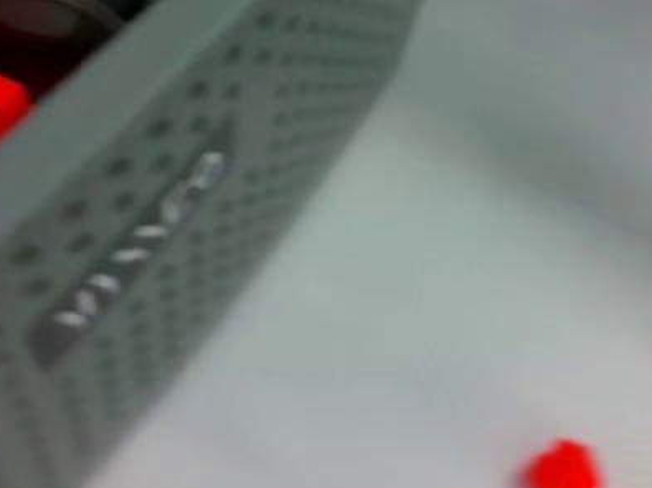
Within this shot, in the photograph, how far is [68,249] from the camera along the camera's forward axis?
0.517ft

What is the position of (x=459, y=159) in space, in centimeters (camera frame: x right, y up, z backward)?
(4.3, 2.7, -32.5)

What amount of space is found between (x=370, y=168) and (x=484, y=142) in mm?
40

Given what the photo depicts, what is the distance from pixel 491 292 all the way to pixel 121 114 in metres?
0.177

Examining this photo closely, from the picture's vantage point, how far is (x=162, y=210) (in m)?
0.182

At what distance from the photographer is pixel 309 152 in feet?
0.836

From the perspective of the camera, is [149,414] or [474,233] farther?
[474,233]

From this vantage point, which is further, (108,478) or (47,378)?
(108,478)

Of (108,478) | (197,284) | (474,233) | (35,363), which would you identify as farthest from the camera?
(474,233)

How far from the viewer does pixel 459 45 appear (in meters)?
0.348

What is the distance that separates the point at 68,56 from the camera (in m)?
0.291

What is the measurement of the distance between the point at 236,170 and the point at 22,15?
11.3 centimetres

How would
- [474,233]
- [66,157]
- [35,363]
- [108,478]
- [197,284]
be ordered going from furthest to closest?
[474,233] > [108,478] > [197,284] > [35,363] > [66,157]

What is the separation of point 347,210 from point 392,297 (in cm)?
3.2

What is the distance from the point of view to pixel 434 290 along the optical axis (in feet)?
0.985

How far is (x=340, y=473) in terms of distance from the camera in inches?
10.64

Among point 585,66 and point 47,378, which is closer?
point 47,378

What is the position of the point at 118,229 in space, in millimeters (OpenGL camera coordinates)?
(-35, 2, -170)

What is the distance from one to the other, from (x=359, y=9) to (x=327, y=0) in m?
0.028

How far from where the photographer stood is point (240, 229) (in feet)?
0.772

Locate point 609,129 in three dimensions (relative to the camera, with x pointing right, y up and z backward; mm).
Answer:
(94, 38, -339)

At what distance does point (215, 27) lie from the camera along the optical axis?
0.517ft

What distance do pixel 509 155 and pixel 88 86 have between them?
20.3cm
